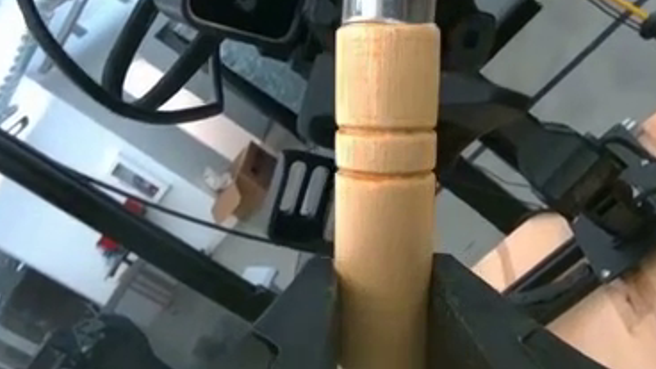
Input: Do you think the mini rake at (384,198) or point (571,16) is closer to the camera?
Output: the mini rake at (384,198)
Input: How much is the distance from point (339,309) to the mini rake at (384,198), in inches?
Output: approximately 0.8 inches
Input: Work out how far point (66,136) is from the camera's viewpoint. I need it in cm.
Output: approximately 541.4 centimetres
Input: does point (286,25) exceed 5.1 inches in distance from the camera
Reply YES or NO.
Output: YES
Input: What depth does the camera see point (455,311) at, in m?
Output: approximately 0.081 metres
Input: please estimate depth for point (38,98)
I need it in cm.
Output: approximately 532.1 centimetres
